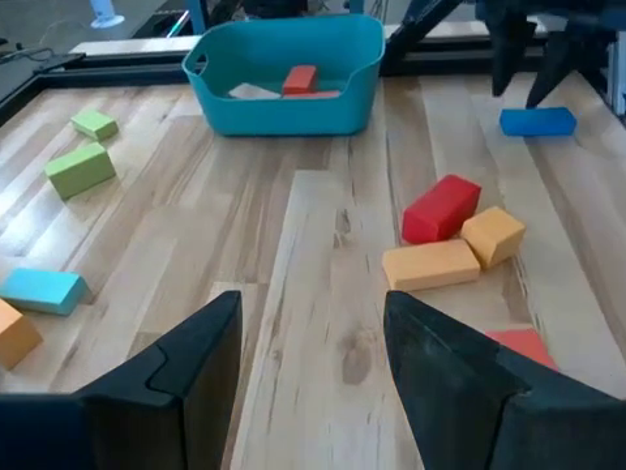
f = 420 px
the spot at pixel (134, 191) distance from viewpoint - 40.8 centimetres
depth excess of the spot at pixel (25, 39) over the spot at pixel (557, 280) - 284.1 centimetres
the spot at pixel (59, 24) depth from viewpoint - 334.0 centimetres
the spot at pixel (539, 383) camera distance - 6.5 centimetres
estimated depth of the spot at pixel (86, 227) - 37.3 centimetres
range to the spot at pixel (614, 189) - 37.0 centimetres
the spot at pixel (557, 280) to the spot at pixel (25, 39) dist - 406.3 centimetres
